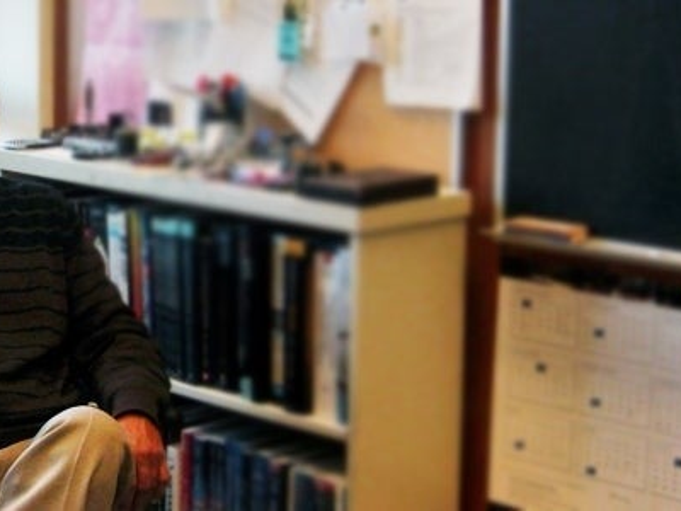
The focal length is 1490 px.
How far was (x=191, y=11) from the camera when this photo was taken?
200 centimetres

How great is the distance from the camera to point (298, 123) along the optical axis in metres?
1.96

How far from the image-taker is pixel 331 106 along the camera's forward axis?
1.97m

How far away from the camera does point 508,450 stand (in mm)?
2010

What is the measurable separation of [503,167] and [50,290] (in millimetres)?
662

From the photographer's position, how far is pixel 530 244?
190cm

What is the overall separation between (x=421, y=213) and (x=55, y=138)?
67cm

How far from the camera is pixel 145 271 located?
2.11 meters

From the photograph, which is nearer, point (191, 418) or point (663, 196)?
point (663, 196)

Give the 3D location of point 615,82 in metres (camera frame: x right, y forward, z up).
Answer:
(0.33, 1.82, 0.21)

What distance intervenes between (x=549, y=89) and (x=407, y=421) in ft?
1.52

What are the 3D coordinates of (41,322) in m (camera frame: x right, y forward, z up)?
(-0.42, 2.07, -0.09)

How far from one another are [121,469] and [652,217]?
0.75m

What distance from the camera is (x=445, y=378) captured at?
1.98 metres

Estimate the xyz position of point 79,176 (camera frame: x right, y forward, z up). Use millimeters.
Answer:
(-373, 2103, 113)

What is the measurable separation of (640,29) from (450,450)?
0.62m

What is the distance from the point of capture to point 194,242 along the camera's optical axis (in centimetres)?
199

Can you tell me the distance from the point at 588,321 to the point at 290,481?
442 mm

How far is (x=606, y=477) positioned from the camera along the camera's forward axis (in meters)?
1.94
